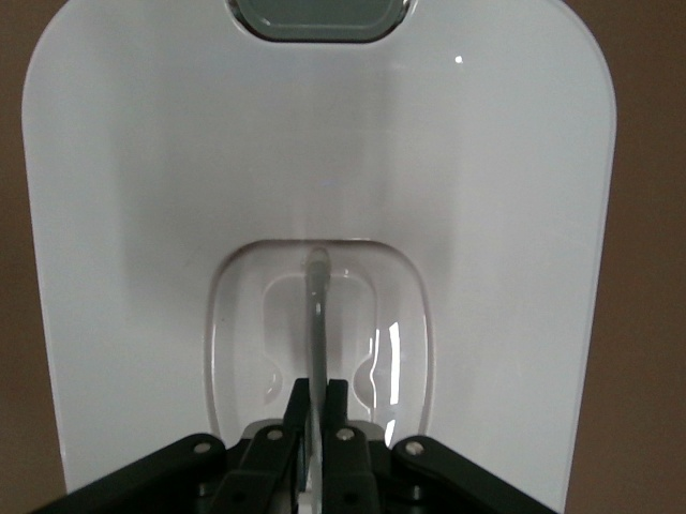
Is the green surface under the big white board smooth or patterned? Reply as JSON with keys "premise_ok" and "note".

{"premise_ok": false, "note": "The surface around the white board is brown, not green, and looks mostly plain."}

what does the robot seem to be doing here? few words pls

Gripping a thin upright rod

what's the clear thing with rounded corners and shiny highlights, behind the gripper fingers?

It looks like a shallow clear plastic dish or tray, or a see-through recess in the white board.

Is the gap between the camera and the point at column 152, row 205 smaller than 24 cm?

Yes

